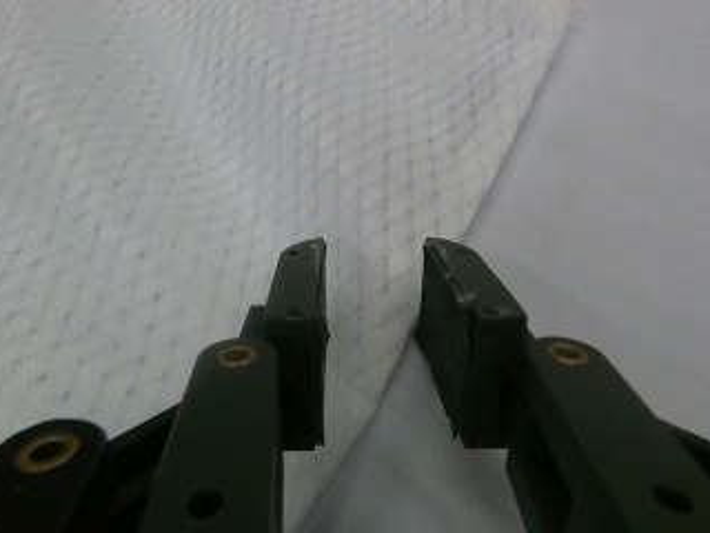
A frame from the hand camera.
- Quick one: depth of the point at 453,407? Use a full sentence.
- Relative to the camera, the point at 453,407 sits at a depth of 3 in.
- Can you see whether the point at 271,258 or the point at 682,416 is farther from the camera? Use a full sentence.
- Between the point at 271,258 and the point at 682,416, the object deeper in the scene is the point at 271,258.
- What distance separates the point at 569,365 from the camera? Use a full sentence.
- The distance between the lens and the point at 569,365 is 3 in.
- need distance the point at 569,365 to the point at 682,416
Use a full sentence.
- A string stretched from the point at 569,365 to the point at 682,416 would measure 2 in.
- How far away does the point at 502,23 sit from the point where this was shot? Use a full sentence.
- The point at 502,23 lies at roughly 6 in from the camera.
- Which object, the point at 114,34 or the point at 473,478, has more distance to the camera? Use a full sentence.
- Given the point at 114,34 and the point at 473,478, the farther one from the lens is the point at 114,34.
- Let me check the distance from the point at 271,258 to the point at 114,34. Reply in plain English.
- Straight-line distance, the point at 271,258 to the point at 114,34: 5 in.
